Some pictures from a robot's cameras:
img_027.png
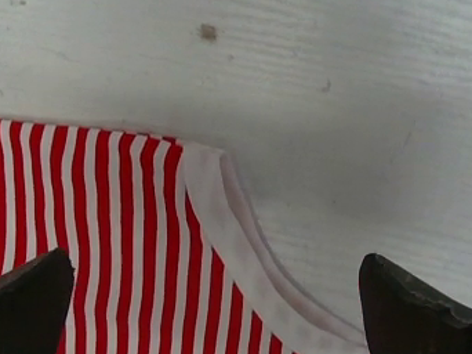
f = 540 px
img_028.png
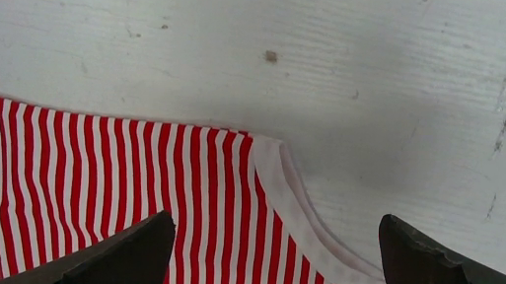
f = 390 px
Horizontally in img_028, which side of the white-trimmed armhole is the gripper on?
left
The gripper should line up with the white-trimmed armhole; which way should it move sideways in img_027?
right
